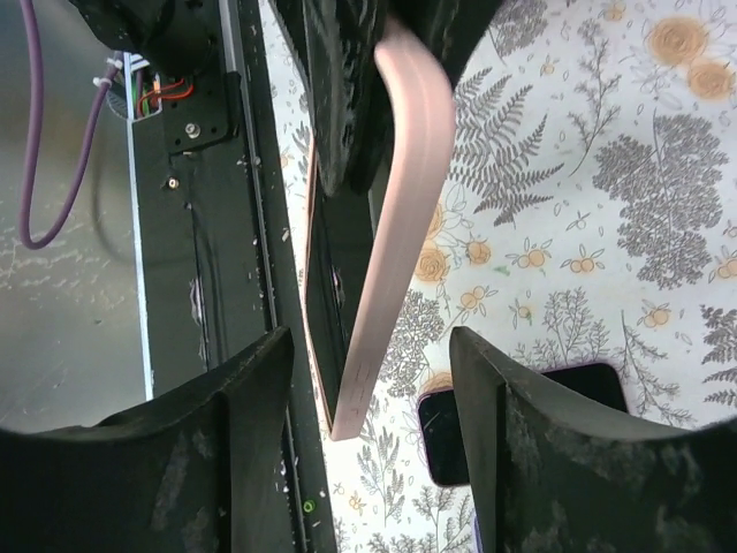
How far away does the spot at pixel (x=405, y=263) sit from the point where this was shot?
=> roughly 100 millimeters
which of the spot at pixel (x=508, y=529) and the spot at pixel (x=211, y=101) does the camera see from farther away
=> the spot at pixel (x=211, y=101)
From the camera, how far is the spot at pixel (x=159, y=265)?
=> roughly 426 millimeters
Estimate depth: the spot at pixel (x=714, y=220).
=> roughly 320 millimeters
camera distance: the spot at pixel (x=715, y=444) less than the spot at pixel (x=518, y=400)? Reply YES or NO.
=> YES
